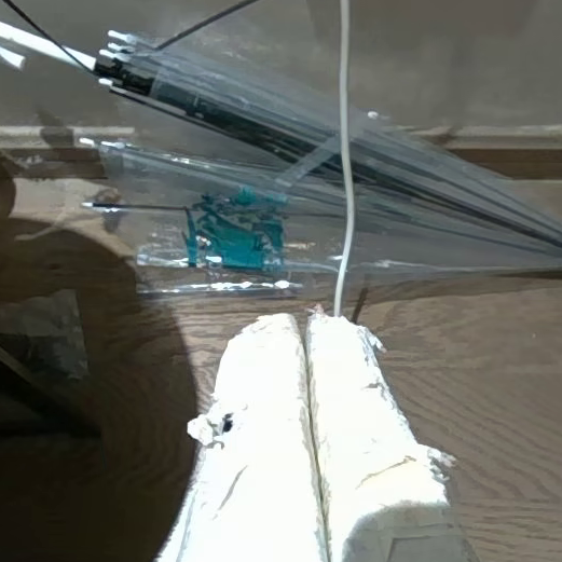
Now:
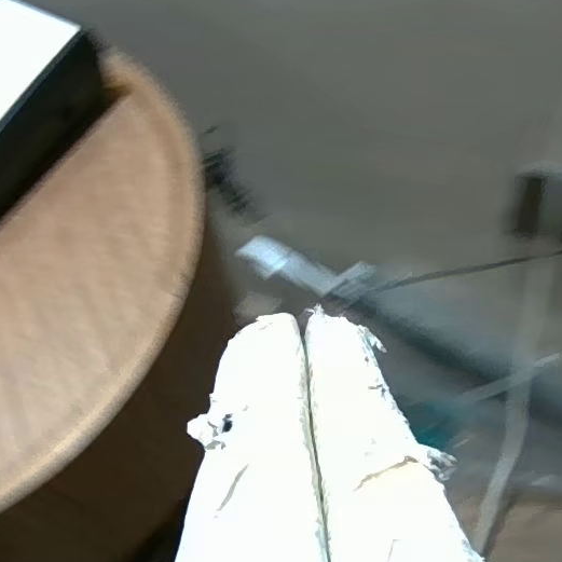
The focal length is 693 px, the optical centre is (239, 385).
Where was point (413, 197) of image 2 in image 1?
out of view
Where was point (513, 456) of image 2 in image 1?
[354, 246]
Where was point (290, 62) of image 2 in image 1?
out of view
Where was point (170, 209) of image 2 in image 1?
out of view
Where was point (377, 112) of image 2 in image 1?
out of view
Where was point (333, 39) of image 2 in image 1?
out of view
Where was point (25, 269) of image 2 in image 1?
out of view
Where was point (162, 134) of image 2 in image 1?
out of view
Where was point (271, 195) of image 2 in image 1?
out of view
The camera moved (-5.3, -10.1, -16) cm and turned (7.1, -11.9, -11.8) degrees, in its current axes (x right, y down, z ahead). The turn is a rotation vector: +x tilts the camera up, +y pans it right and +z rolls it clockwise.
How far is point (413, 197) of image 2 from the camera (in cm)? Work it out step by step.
Match in image 1: out of view, so can't triangulate
Estimated depth ≈ 67.9 cm
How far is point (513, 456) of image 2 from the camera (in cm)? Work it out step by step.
Match in image 1: (354, 246)
Lens distortion: small
With the camera's turn undone = (354, 246) rotated by (-7.1, 11.9, 11.8) degrees = (525, 370)
Parallax in y = 370 − 456 = -86 px
Pixels from centre = 370 − 385 = -15 px
Depth = (focal length × move down − pixels from centre × move ahead) ÷ parallax = (693 × (-10.1) − (-15) × (-16)) ÷ (-86) = (-6999.3 − 240) ÷ (-86) = -7239.3 ÷ (-86) = 84.2 cm
